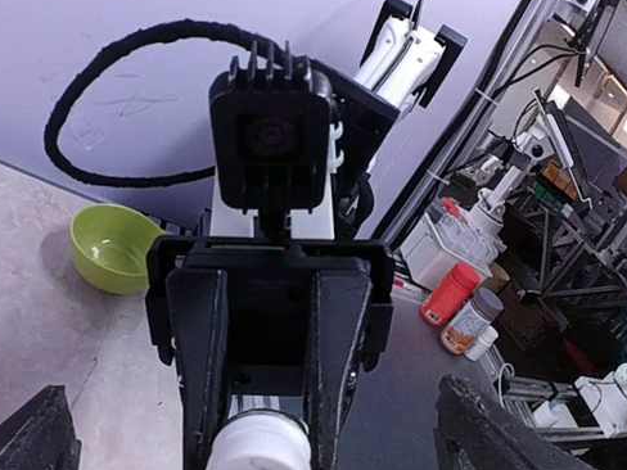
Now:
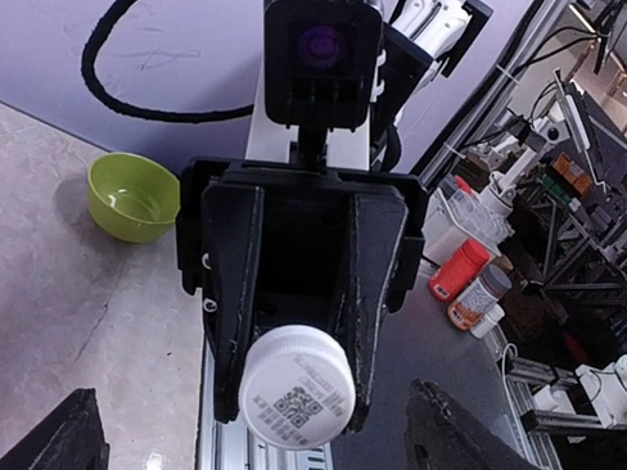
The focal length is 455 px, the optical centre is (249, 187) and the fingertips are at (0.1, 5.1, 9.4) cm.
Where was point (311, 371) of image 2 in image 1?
out of view
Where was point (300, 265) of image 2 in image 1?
[267, 341]
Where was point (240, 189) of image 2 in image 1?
[203, 274]
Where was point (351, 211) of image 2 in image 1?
[313, 290]
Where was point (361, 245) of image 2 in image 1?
[323, 328]
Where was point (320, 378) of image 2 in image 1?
out of view
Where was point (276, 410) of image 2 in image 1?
out of view
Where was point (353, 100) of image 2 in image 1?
[308, 184]
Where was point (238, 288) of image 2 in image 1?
[202, 378]
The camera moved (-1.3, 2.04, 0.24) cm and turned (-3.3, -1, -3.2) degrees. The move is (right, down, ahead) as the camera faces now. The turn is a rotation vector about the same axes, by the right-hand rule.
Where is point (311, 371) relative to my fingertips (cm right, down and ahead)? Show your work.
Match in image 1: out of view, so can't triangulate
Depth by eye ≈ 9.6 cm
Right of the camera ≈ 1.4 cm
Down from the camera ≈ 4.2 cm
From the fingertips = (right, down, depth) - fingertips = (1.4, 4.2, 9.6) - (0.1, 5.1, 9.4) = (1.3, -0.9, 0.2) cm
Between the fingers? maybe
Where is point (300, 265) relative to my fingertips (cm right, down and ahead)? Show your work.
Match in image 1: (267, 341)
Lens distortion: too large to triangulate
Depth by eye ≈ 16.9 cm
Right of the camera = (x - centre x) × depth / focal length = (300 - 249) × 16.9 / 455 = 1.9 cm
Down from the camera = (y - centre y) × depth / focal length = (265 - 187) × 16.9 / 455 = 2.9 cm
From the fingertips = (right, down, depth) - fingertips = (1.9, 2.9, 16.9) - (0.1, 5.1, 9.4) = (1.8, -2.2, 7.5) cm
Between the fingers? no
